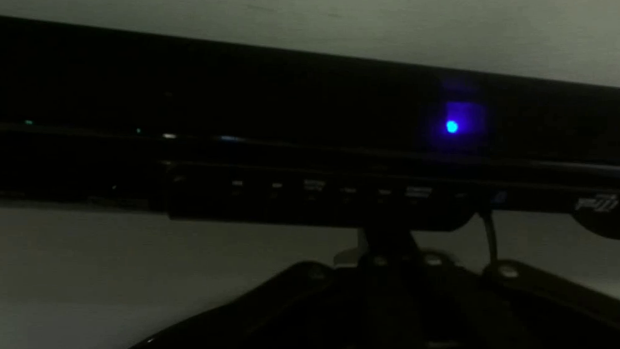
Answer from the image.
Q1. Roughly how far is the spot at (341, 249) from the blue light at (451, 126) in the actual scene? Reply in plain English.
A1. Estimated: 0.110 metres.

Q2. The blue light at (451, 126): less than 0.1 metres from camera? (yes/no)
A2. No.

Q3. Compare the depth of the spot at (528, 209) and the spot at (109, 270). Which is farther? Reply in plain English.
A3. I'd go with the spot at (109, 270).

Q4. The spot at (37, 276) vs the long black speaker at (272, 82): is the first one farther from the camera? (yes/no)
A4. Yes.

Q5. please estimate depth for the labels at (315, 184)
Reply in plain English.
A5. Close to 0.158 metres.

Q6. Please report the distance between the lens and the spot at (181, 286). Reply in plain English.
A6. About 0.248 metres from the camera.

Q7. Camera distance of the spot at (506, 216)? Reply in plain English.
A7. About 0.273 metres from the camera.

